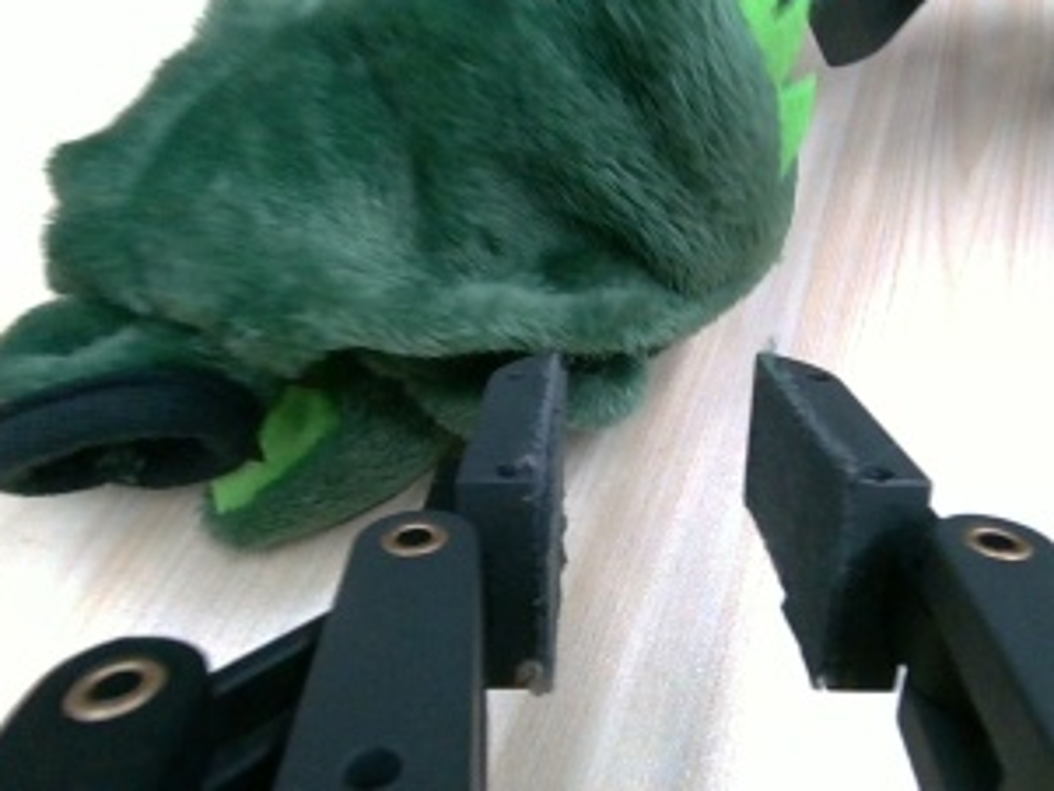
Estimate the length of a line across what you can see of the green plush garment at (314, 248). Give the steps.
True span ~ 13.8 cm
Endpoints: (47, 248), (779, 248)
Span in pixels = 779 - 47 = 732 px
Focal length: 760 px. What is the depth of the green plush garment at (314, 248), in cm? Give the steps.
Depth = focal length * true span / span in pixels = 760 * 13.8 / 732 = 14.3 cm
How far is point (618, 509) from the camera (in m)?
0.164
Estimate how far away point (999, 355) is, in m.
0.196
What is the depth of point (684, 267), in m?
0.137
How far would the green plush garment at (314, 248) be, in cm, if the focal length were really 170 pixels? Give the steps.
Depth = focal length * true span / span in pixels = 170 * 13.8 / 732 = 3.2 cm
